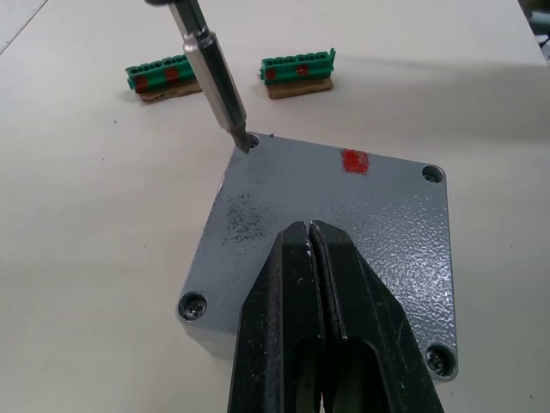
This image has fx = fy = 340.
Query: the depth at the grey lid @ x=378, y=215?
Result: 107 mm, roughly.
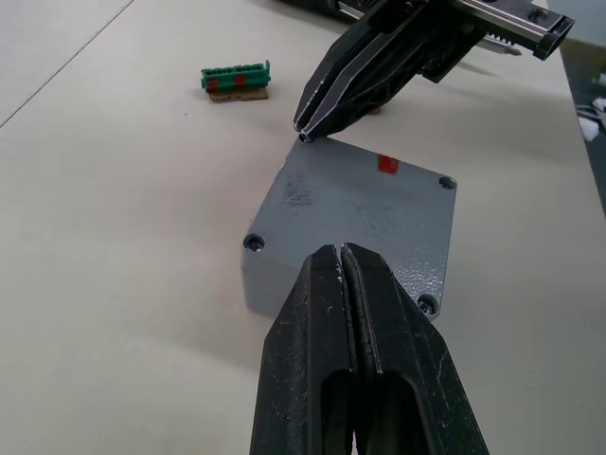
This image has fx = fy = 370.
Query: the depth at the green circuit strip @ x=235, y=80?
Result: 244 mm, roughly.
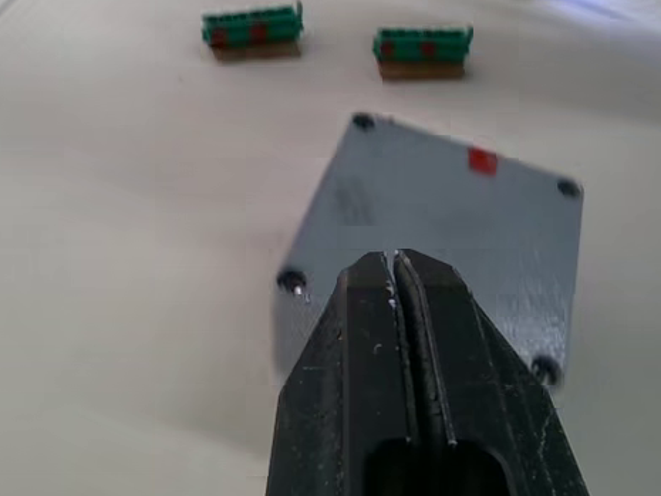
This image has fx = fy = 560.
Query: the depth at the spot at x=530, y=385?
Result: 63 mm, roughly.
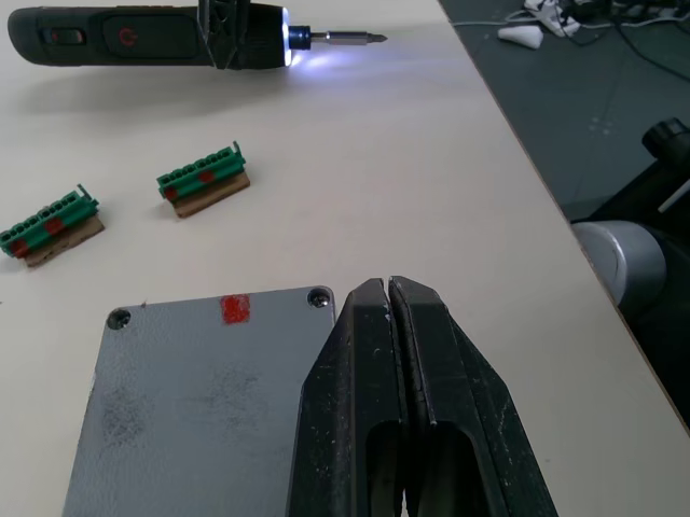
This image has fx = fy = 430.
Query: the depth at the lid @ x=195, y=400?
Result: 117 mm, roughly.
